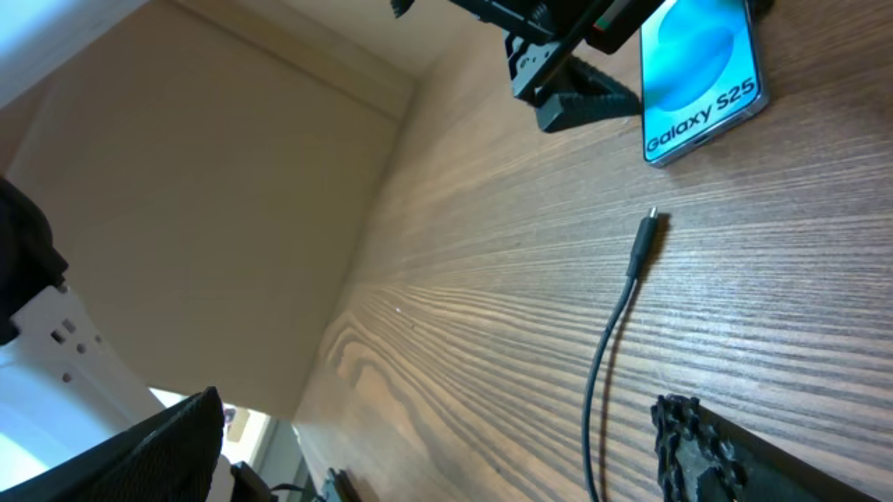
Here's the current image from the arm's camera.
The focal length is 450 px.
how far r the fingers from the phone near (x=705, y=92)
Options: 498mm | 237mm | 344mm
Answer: 237mm
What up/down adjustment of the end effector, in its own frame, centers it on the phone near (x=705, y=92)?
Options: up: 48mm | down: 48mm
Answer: up: 48mm
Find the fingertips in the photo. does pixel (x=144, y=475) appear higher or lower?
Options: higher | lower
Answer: lower
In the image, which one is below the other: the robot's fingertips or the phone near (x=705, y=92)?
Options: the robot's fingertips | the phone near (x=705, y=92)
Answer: the robot's fingertips
